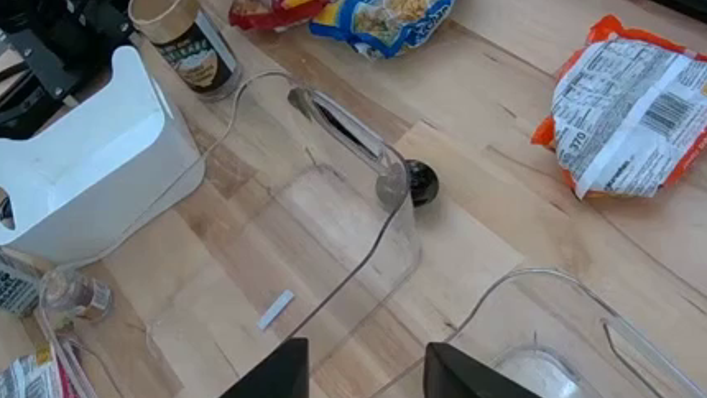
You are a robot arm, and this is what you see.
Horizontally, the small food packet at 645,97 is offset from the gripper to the right.
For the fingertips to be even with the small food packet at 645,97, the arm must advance 28.2 cm.
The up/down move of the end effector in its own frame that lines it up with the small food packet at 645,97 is 4.1 cm up.
